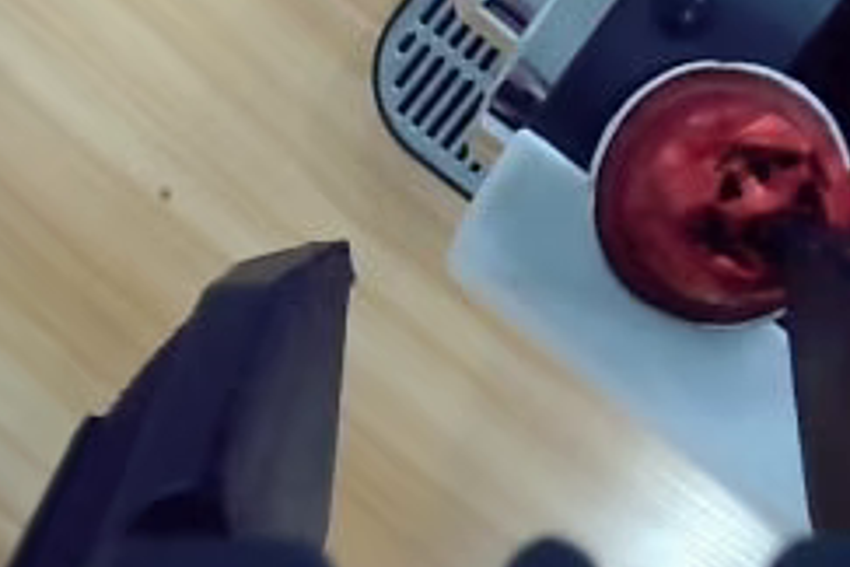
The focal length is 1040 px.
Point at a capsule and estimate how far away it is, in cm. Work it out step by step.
Position in the image: (718, 190)
Endpoints: (628, 289), (807, 93)
Span in the image = sqrt((807 - 628)^2 + (289 - 93)^2) = 265 px
Physical span ≈ 3.5 cm
Depth = focal length * physical span / span in the image = 1040 * 3.5 / 265 = 13.7 cm
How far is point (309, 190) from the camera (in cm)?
36.0
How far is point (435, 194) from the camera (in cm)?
36.0
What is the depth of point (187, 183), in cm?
36.0
